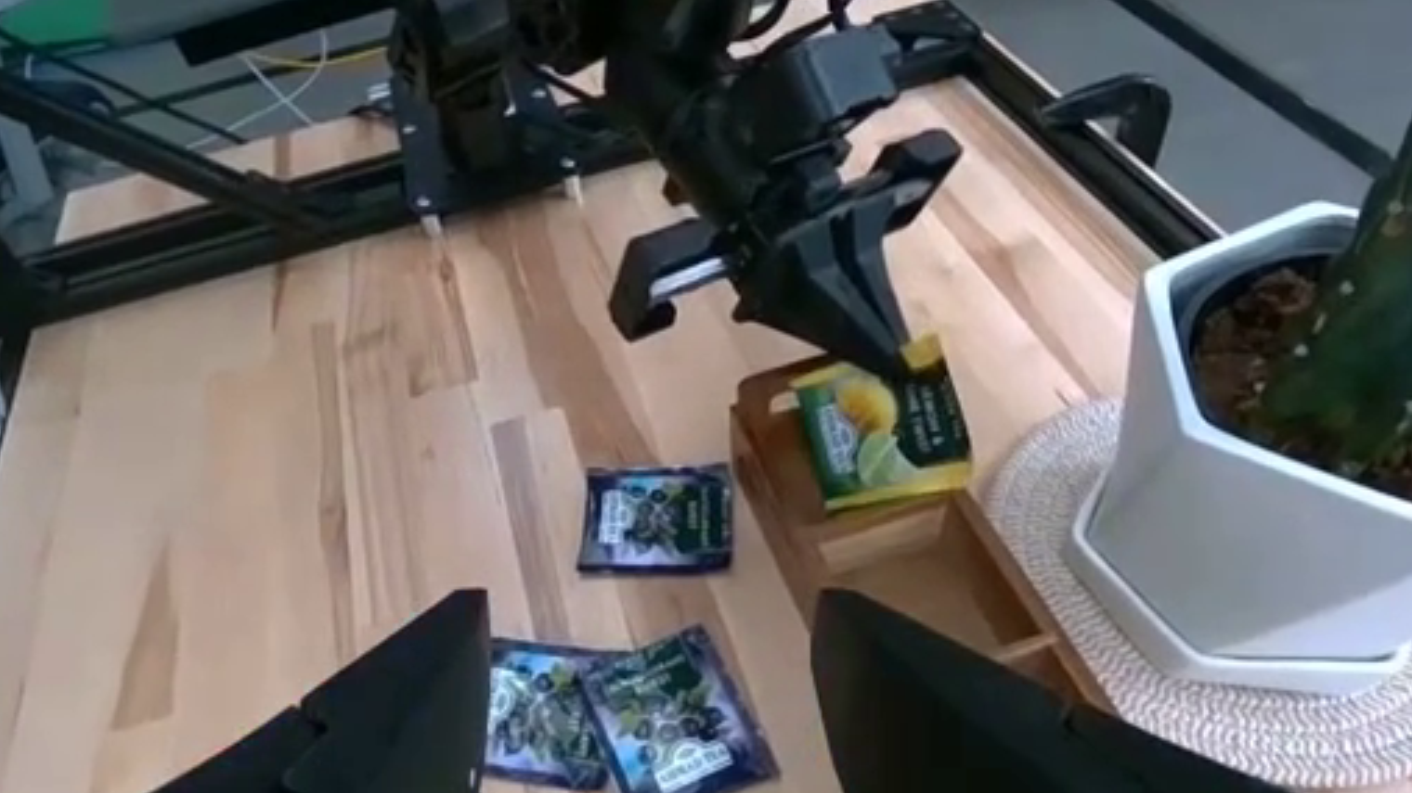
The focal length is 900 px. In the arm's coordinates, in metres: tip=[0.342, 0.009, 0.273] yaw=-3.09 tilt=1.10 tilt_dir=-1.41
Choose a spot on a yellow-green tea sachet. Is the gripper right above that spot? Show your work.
Yellow-green tea sachet: pixel (875, 429)
Spot straight below the gripper: below the picture
Error right in the picture ≈ 0.077 m
Error up in the picture ≈ 0.228 m
Picture right, in the arm's axes = (cos(yaw), sin(yaw)) = (cos(-3.09), sin(-3.09)) = (-0.999, -0.052)
Picture up, in the arm's axes = (-sin(yaw), cos(yaw)) = (0.052, -0.999)
Move = error right × picture right + error up × picture up = 0.077 × (-0.999, -0.052) + 0.228 × (0.052, -0.999) = (-0.065, -0.232) m
Target = tip + move = (0.342, 0.009) + (-0.065, -0.232) = (0.277, -0.223) m
Length of the move = √((-0.065)² + (-0.232)²) = 0.241 m
Lined up (within 0.02 m)? 0.241 ≥ 0.02, so no
